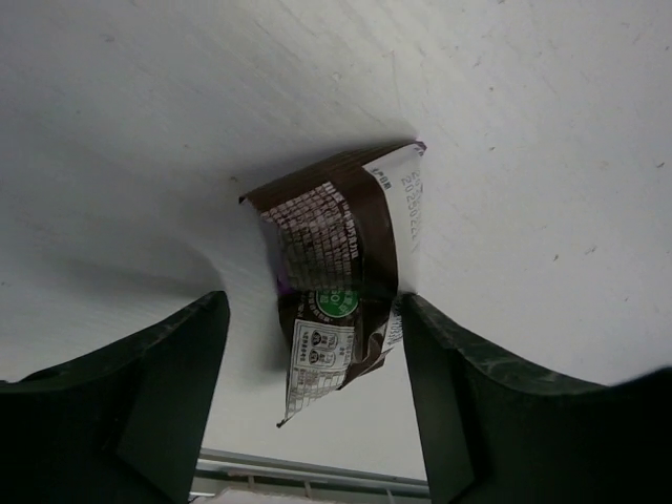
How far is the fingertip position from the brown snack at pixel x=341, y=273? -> About 2.8 centimetres
